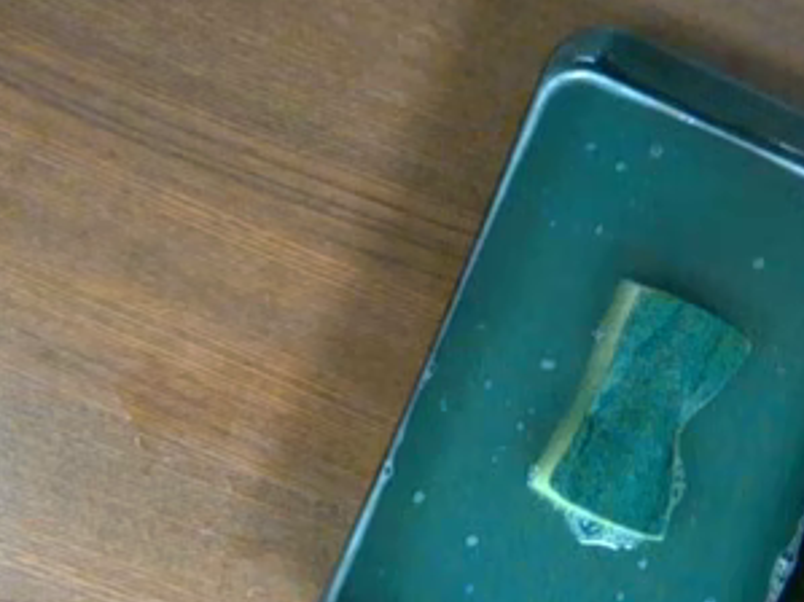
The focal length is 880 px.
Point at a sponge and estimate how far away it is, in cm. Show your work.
Location: (668, 353)
Endpoints: (581, 538), (691, 304)
Apparent size = √((691 − 581)² + (538 − 304)²) = 259 px
True size ≈ 10.4 cm
Depth = focal length × true size ÷ apparent size = 880 × 10.4 ÷ 259 = 35.3 cm
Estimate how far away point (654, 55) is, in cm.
34.0
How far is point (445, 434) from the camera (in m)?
0.358
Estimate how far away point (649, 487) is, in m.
0.344
